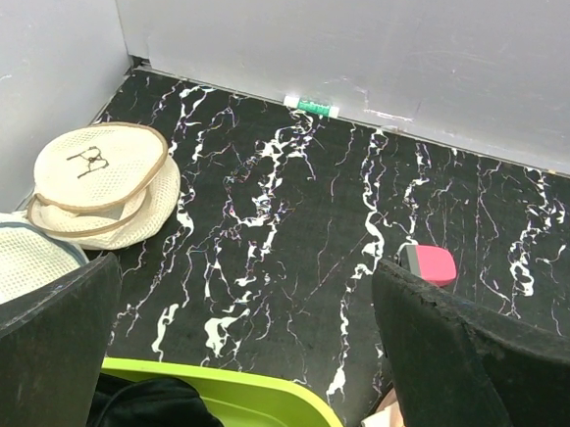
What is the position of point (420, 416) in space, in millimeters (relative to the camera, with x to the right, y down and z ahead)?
(34, 52, 109)

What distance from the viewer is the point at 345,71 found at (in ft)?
1.92

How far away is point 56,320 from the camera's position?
0.321ft

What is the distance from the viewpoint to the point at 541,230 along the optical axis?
53.6 centimetres

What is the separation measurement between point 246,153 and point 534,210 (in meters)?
0.37

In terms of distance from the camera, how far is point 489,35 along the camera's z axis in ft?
1.66

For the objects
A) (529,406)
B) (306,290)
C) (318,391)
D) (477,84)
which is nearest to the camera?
(529,406)

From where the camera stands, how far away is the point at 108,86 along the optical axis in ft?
2.03

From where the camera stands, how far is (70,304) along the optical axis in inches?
4.15

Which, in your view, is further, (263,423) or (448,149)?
(448,149)

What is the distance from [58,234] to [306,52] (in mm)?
390

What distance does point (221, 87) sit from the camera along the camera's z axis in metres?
0.62

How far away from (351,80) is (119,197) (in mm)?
352

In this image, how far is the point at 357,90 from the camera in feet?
1.98

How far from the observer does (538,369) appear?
0.07m

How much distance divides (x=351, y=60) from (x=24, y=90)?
1.335 ft

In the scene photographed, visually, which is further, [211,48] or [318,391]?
[211,48]

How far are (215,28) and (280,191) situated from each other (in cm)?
25.3

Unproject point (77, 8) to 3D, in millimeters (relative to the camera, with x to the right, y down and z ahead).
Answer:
(-261, -258, 510)

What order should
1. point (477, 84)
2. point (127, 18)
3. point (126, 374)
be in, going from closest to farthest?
point (126, 374), point (477, 84), point (127, 18)

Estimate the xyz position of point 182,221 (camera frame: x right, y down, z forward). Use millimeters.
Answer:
(-118, 10, 483)

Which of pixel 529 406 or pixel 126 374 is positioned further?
pixel 126 374

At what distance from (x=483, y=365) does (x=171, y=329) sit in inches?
14.68
